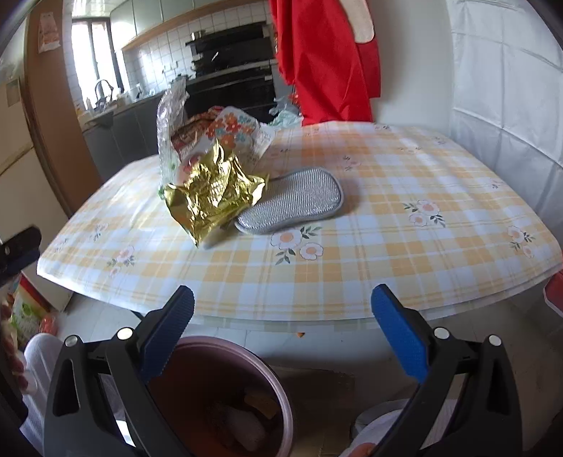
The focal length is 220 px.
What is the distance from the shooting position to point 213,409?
1.138 ft

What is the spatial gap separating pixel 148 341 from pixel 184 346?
0.289 metres

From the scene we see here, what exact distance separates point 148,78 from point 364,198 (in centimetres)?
312.4

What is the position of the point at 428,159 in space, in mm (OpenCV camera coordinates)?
(322, -152, 390)

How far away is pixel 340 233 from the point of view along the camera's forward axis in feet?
0.879

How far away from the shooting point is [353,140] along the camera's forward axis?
50.0 centimetres

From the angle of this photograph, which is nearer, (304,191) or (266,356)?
(304,191)

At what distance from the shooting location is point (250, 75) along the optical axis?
162.2 cm

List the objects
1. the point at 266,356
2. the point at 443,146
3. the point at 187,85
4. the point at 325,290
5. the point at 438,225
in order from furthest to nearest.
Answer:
1. the point at 187,85
2. the point at 266,356
3. the point at 443,146
4. the point at 438,225
5. the point at 325,290

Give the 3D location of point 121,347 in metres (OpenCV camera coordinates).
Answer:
(-0.055, 0.041, 0.053)

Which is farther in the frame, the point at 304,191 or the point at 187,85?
the point at 187,85

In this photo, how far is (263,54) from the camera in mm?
1792

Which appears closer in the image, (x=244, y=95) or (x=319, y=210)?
(x=319, y=210)

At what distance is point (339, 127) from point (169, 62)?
104.37 inches

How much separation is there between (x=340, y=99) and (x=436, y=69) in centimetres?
36.3

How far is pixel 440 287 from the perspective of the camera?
0.182 meters

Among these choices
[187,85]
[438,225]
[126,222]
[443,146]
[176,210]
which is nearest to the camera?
[438,225]

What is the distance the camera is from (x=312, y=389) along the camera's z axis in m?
0.427

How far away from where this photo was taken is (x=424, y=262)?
210mm

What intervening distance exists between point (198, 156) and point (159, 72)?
282.1cm

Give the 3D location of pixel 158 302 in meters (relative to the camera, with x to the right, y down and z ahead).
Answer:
(-0.147, 0.088, 0.224)

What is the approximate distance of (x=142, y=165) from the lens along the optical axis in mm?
658

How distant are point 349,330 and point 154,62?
3.207m
